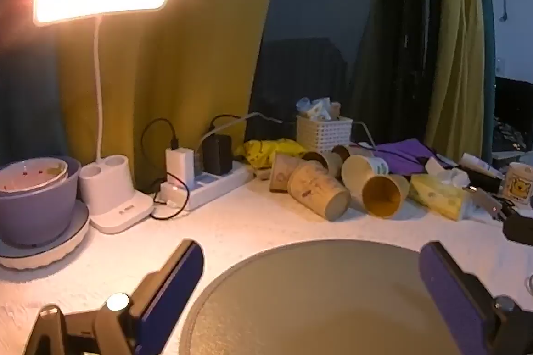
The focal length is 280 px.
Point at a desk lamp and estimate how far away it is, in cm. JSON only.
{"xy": [115, 205], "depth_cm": 34.2}
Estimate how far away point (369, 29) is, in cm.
118.3
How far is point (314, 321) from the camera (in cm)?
22.8
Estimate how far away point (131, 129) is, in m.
0.373
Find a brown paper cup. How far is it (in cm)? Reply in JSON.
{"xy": [311, 186], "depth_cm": 42.6}
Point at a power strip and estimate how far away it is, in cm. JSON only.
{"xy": [210, 186], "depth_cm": 44.4}
